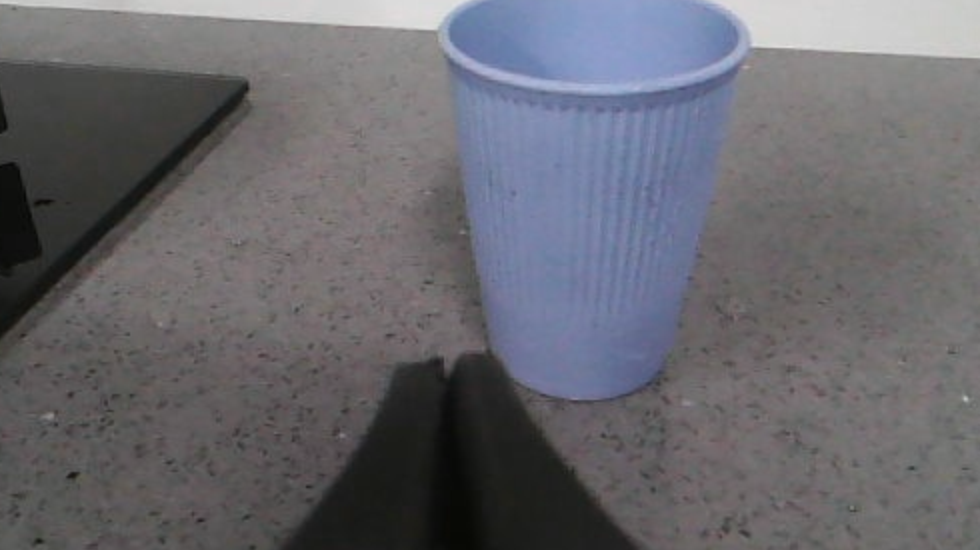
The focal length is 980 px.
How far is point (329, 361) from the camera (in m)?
0.309
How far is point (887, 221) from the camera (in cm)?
37.5
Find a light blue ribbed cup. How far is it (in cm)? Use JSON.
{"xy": [573, 187], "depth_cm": 24.5}
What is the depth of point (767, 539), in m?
0.245
